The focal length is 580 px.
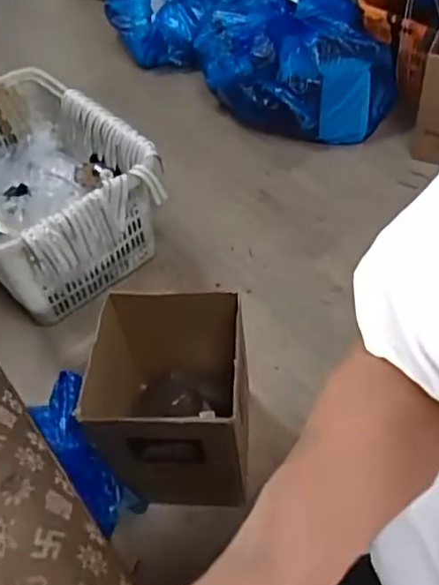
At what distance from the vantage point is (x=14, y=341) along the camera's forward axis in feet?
4.577

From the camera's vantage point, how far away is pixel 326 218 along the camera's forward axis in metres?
1.593

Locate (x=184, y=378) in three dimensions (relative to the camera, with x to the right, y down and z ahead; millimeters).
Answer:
(-74, 176, 1268)

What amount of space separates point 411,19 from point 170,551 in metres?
1.530

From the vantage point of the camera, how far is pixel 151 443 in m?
0.963

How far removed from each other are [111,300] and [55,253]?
26.4 centimetres

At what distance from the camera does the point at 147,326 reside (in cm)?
109.2

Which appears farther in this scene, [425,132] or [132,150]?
[425,132]

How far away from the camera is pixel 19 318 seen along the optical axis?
1.454 metres

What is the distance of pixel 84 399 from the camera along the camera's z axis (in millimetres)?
951

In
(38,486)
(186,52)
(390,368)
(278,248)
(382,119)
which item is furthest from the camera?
(186,52)

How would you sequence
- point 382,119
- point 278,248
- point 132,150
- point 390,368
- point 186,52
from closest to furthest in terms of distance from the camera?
point 390,368, point 132,150, point 278,248, point 382,119, point 186,52

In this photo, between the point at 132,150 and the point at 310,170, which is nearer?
the point at 132,150

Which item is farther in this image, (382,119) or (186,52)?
(186,52)

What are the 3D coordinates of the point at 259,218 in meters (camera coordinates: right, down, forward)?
(0.113, -0.214, 1.628)

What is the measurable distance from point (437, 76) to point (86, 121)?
92.8cm

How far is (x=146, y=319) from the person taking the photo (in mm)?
1079

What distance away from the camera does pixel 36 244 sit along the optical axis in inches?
47.13

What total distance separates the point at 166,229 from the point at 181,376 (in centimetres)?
45.7

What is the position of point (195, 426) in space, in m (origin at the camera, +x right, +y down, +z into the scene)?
(-0.036, 0.200, 0.920)

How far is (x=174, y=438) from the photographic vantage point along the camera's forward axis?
94.3 centimetres

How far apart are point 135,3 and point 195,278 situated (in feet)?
4.156

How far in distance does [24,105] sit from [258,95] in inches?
26.99
